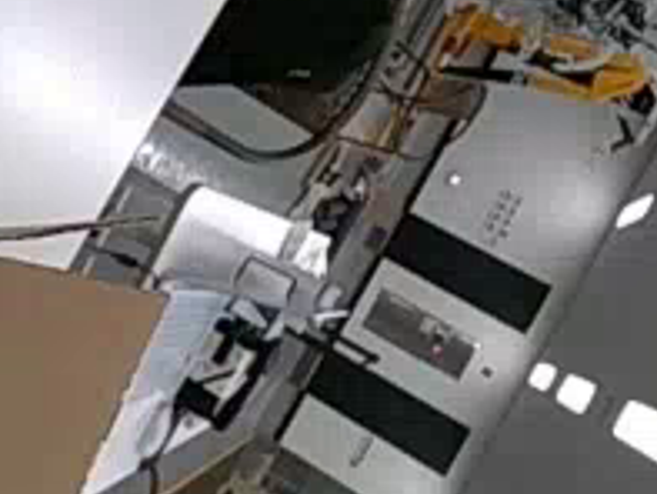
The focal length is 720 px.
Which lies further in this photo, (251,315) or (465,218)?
(465,218)

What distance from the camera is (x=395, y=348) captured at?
32.706ft

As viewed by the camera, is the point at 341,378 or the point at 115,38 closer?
the point at 115,38

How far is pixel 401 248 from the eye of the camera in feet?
32.992

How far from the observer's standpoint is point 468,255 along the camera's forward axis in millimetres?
9861

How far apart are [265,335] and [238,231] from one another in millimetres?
268

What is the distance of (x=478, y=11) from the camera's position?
6.233 m

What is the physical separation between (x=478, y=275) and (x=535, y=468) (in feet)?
10.674

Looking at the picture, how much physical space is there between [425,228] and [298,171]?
5.819 metres

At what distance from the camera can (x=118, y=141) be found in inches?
20.31

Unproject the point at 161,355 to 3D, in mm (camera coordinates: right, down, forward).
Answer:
(-284, 184, 1209)

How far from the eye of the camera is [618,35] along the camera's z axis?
368.3 centimetres

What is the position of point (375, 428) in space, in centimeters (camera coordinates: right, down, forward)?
(60.8, 245.7, 986.0)

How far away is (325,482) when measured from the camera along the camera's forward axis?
9.831m

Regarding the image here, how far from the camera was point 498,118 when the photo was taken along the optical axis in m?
9.872

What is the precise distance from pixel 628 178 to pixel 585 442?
14.822ft

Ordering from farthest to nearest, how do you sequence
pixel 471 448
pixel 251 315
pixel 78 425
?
pixel 471 448 → pixel 251 315 → pixel 78 425

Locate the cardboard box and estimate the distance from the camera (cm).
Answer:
(21, 425), 23.5 cm
